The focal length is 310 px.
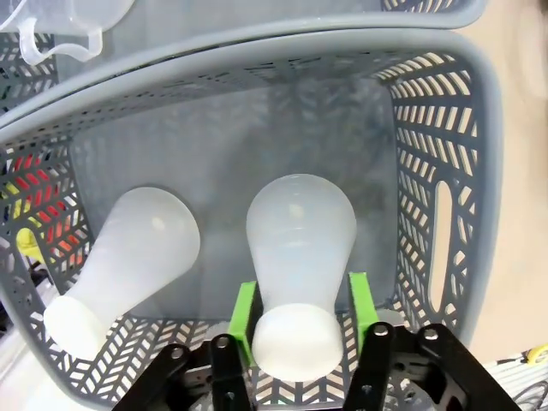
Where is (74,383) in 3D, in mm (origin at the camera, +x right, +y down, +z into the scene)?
(-181, 155, 207)

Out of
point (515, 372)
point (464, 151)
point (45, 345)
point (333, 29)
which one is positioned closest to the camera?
point (333, 29)

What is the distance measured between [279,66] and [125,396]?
5.28 inches

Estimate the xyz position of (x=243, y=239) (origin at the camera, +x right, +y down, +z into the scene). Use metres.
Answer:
(-0.027, 0.024, 0.257)

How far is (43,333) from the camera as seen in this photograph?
7.52 inches

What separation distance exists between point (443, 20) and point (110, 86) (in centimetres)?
12.5

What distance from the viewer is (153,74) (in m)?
0.10

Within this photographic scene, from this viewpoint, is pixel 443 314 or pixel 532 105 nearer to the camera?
pixel 443 314

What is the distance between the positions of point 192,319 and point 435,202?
24.9 centimetres

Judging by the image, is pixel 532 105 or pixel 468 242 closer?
pixel 468 242

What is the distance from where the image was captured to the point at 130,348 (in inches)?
10.20

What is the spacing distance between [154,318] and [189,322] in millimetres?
43

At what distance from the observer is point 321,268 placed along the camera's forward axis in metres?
0.15

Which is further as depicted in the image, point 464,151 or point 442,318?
point 442,318

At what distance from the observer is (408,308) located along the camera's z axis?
22.4cm

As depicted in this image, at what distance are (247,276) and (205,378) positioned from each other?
0.573ft

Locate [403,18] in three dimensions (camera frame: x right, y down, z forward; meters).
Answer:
(0.042, -0.064, 0.083)

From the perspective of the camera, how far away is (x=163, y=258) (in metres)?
0.21

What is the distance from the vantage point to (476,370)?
7.2 cm

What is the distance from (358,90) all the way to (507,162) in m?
0.15

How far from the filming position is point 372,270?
259mm

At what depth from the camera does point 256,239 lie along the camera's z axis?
19.3 cm

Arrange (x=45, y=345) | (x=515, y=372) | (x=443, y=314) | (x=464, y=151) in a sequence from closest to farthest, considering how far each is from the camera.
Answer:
(x=464, y=151), (x=443, y=314), (x=45, y=345), (x=515, y=372)
